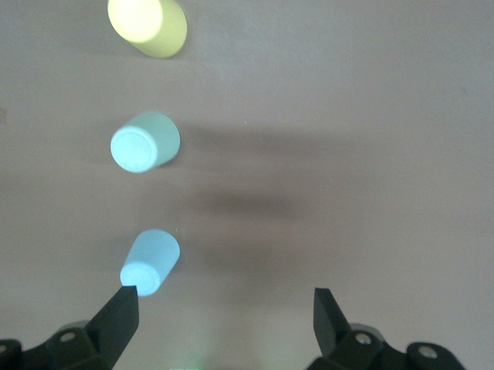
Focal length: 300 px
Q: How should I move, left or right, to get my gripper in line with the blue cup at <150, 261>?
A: Left.
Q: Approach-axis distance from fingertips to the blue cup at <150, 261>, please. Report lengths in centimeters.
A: 24.3 cm.
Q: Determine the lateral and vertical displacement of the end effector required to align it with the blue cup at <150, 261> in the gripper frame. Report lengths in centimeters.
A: 12.3 cm left and 7.3 cm down.
